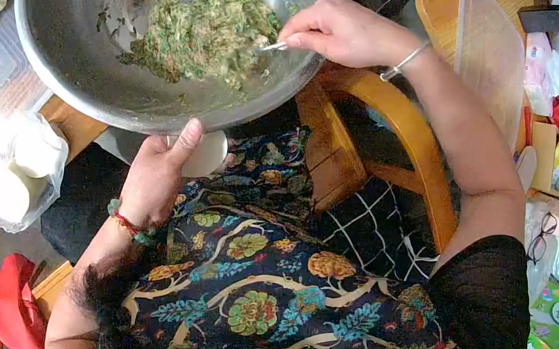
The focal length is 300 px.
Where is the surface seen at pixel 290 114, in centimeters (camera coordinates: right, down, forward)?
(2.0, -10.2, 50.3)

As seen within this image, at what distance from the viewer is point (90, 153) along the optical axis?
1.629 feet

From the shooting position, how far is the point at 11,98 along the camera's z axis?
0.31 meters

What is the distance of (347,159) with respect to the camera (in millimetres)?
688

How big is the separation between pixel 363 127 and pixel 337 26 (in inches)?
18.81

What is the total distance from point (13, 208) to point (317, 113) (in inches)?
23.82

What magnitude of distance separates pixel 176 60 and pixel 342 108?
41.2 centimetres

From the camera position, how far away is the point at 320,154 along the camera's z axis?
0.67 metres

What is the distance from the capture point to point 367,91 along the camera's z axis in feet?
1.85

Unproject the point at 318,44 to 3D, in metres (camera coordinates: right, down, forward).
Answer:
(0.042, -0.125, 0.271)

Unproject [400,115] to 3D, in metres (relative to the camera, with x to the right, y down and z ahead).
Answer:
(0.241, -0.116, 0.546)

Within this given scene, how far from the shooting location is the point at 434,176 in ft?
1.79

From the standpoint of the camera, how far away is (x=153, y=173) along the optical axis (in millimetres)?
274

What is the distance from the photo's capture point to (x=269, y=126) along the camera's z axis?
47.8 centimetres

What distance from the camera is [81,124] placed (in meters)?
0.37
